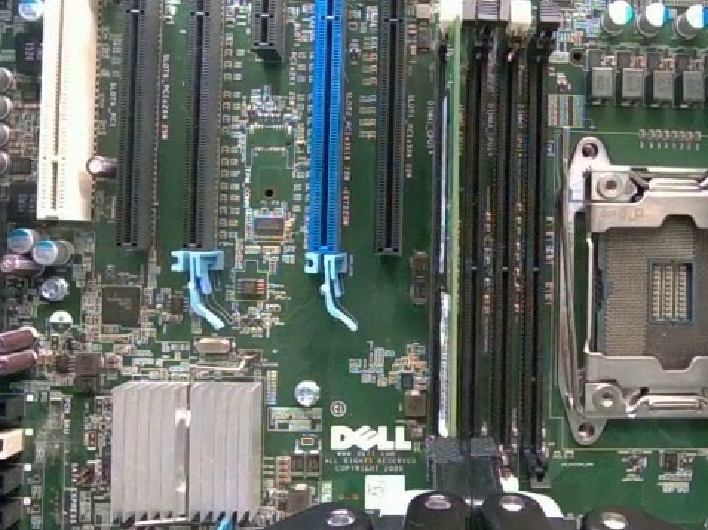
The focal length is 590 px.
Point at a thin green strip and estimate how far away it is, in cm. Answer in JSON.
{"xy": [448, 217], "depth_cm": 19.0}
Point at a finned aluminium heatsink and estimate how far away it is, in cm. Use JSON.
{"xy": [186, 449], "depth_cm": 18.5}
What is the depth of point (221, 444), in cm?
18.6
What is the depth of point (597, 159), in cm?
20.0
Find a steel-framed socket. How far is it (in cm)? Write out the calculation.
Pixel: (674, 282)
Opposite edges: (673, 167), (676, 419)
Size in pixels = sqrt((676 - 673)^2 + (419 - 167)^2) = 252 px
Physical size ≈ 8.6 cm
Distance from the camera = focal length * physical size / size in pixels = 590 * 8.6 / 252 = 20.1 cm
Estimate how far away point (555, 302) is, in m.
0.198
